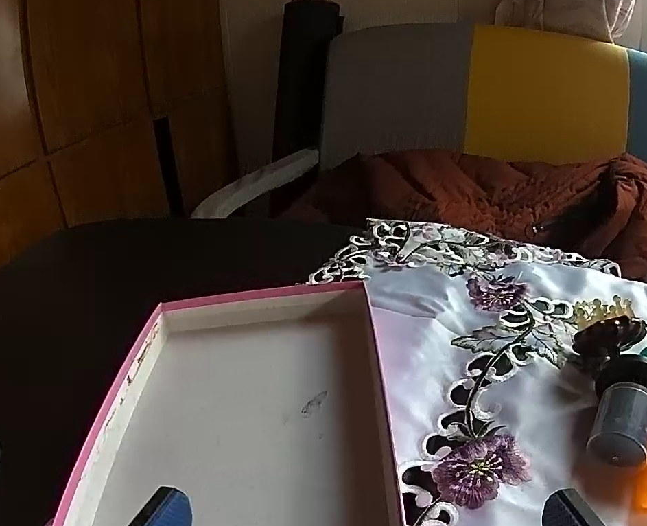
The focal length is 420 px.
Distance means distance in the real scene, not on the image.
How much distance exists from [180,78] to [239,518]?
53.37 inches

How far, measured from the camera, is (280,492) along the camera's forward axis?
207 mm

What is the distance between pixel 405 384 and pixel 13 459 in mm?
326

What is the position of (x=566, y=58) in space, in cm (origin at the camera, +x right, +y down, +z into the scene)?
(52.4, -51.2, 78.0)

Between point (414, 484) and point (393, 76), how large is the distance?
97.8cm

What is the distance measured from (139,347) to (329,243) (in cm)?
26.3

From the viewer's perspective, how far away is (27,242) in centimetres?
84.3

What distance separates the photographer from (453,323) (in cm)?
34.4

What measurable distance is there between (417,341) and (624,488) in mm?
192

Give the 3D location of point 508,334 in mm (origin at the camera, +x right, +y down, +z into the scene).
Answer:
(151, 55, 320)

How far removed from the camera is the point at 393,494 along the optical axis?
0.17 meters

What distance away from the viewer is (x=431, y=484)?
0.681 feet

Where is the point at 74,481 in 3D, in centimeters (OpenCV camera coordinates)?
(-15.2, 11.5, 19.2)

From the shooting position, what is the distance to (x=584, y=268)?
1.396ft

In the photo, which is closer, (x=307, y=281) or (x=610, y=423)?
(x=610, y=423)

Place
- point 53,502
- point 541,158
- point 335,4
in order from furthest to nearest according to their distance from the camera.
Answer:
point 335,4 > point 541,158 > point 53,502

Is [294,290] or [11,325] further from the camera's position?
[11,325]

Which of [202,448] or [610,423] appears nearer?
[610,423]

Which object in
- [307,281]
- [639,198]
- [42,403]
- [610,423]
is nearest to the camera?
[610,423]

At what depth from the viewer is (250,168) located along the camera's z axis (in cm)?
157.8

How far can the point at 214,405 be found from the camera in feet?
0.91

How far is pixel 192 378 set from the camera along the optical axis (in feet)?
1.01

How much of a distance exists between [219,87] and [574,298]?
4.600 feet
